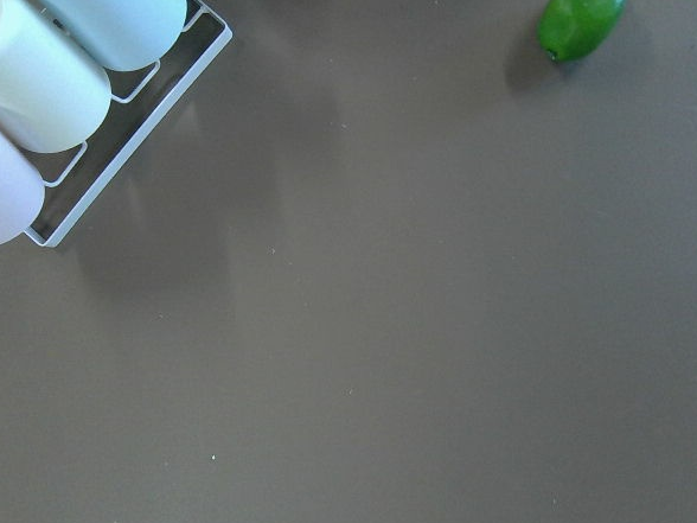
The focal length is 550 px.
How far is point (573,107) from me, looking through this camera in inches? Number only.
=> 16.3
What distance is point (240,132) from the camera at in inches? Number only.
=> 17.2
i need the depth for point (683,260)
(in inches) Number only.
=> 15.8
